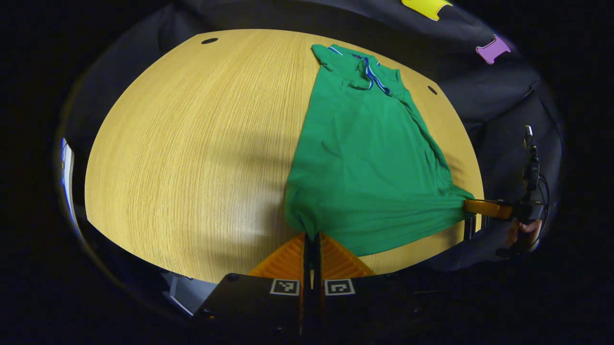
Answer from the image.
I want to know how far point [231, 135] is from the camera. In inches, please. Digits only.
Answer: 6.7
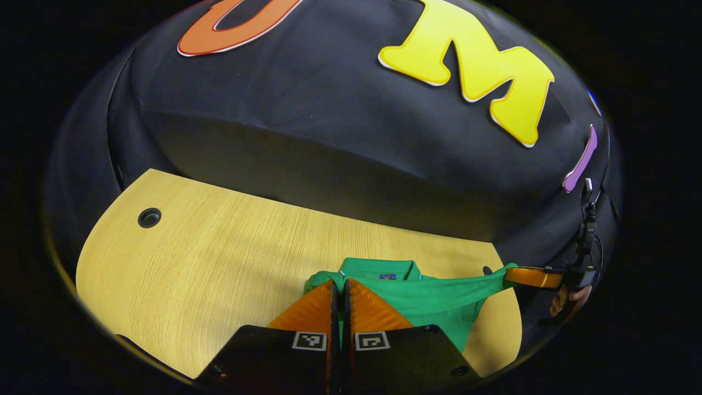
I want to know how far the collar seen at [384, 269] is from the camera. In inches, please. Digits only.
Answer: 12.0
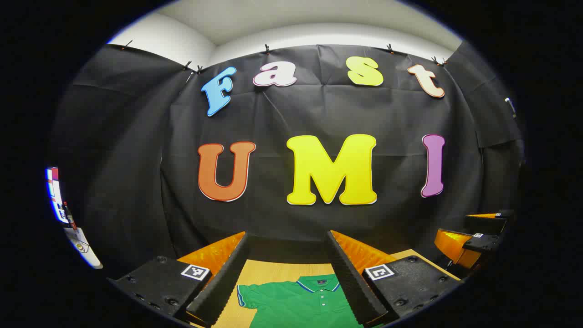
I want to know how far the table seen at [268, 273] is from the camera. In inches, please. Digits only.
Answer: 16.6
